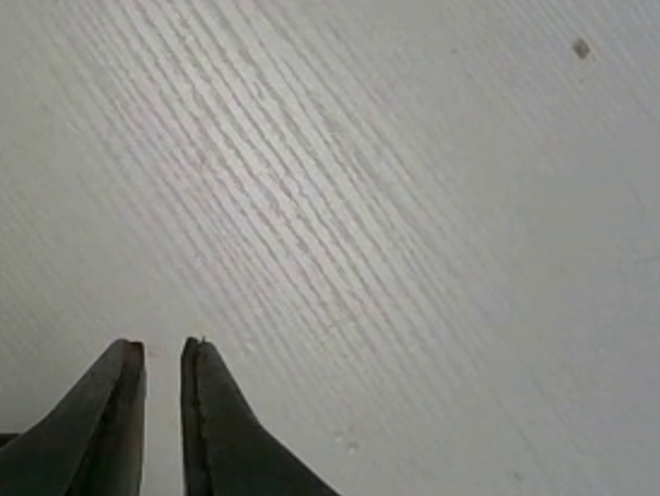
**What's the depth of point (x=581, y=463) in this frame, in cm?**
around 33.3 cm

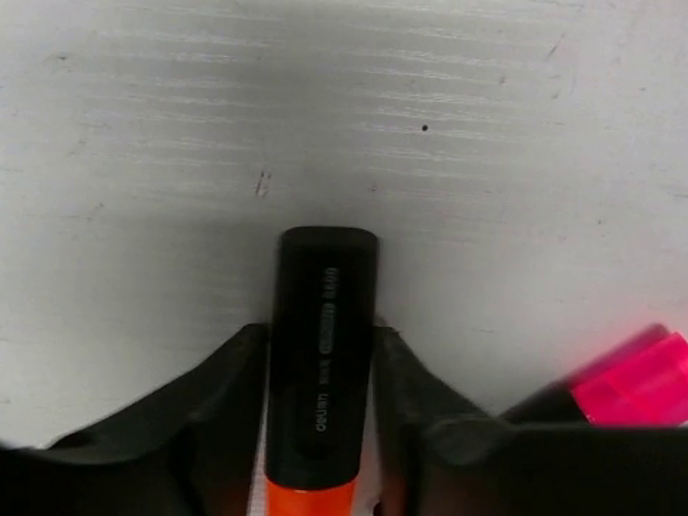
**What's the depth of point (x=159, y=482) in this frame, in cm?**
around 6.7 cm

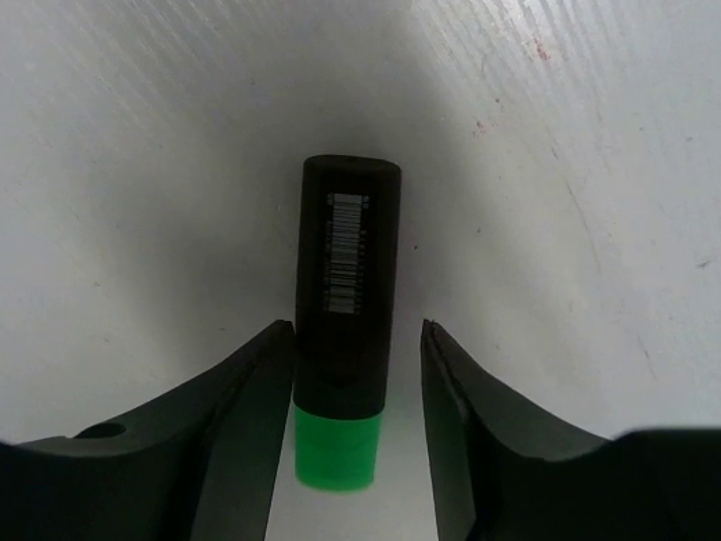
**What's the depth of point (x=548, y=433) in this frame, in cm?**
around 7.5 cm

